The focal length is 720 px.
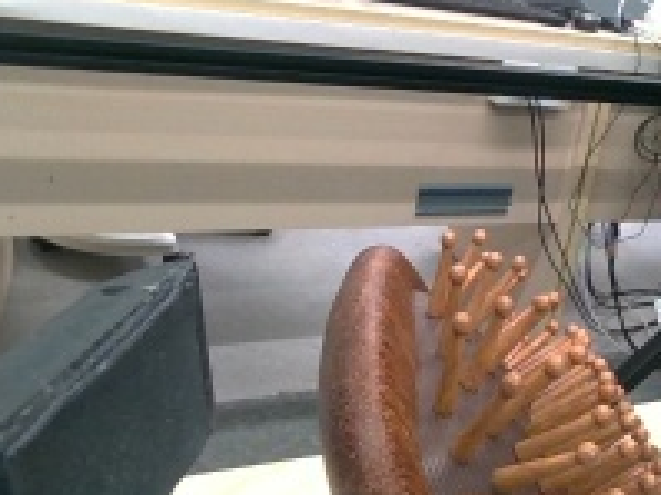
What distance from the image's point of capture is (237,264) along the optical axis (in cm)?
191.9

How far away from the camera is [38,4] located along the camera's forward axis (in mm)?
1093

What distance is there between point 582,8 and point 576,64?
0.28 m

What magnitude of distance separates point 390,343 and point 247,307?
164.3 centimetres

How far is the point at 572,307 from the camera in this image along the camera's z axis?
165.5cm

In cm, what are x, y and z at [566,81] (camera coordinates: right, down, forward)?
(35.7, -25.4, 104.6)

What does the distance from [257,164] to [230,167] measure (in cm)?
4.6

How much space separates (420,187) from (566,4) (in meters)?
0.59

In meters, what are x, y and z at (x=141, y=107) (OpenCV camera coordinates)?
(-0.296, -0.226, 1.235)

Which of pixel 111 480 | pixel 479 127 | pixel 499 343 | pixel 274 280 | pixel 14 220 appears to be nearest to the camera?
pixel 111 480

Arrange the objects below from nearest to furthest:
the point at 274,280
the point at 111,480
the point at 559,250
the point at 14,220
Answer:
the point at 111,480 < the point at 14,220 < the point at 559,250 < the point at 274,280

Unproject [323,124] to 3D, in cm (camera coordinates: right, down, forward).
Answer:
(-0.7, -22.1, 131.6)

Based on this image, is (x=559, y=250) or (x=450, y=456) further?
(x=559, y=250)

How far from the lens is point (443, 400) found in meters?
0.10

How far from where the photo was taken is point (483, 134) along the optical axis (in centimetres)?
139.4

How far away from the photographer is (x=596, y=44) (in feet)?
4.43

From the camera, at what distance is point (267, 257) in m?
1.97

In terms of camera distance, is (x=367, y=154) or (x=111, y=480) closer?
(x=111, y=480)

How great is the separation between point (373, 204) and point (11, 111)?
0.61m

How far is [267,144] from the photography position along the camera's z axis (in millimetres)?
1309

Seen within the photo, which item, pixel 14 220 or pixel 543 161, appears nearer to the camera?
pixel 14 220

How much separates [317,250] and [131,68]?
117.4 centimetres

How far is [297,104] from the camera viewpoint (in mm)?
1286
